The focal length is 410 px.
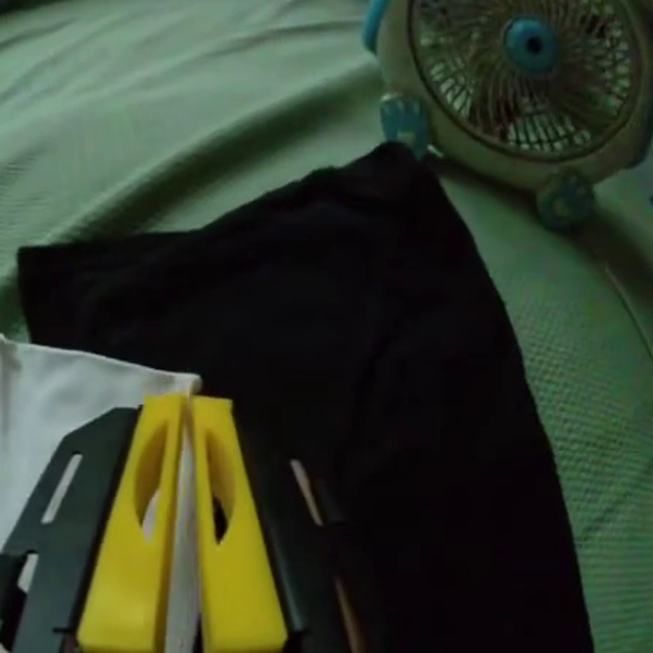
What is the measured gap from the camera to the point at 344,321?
0.265 metres

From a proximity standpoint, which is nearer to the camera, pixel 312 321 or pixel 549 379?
pixel 312 321

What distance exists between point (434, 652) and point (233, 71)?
63.7 centimetres

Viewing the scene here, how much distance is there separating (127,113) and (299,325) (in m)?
0.341

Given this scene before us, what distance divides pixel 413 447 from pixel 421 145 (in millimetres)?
332

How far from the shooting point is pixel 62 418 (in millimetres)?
185

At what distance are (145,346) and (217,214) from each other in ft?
0.439

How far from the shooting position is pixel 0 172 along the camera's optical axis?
0.311m

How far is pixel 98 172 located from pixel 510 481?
412 millimetres

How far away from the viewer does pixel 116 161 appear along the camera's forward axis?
34.0cm

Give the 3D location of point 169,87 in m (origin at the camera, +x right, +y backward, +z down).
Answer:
(-0.171, -0.450, -0.310)

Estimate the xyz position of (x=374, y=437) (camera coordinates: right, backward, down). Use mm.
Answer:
(29, -229, 61)

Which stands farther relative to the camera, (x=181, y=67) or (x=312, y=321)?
(x=181, y=67)

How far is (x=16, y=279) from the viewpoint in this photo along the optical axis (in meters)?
0.227

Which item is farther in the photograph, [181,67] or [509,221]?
[181,67]

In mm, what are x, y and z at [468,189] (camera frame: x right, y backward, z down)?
(157, -432, -147)

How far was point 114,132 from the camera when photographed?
0.370m

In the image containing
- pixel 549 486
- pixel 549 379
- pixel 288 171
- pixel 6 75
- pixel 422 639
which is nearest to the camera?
pixel 422 639

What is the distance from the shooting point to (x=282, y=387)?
23.1 cm

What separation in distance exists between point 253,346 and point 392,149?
198mm

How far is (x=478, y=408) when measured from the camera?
26.0 centimetres

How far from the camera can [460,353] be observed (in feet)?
0.903

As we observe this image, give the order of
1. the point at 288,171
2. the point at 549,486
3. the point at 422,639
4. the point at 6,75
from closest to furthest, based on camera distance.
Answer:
1. the point at 422,639
2. the point at 549,486
3. the point at 288,171
4. the point at 6,75
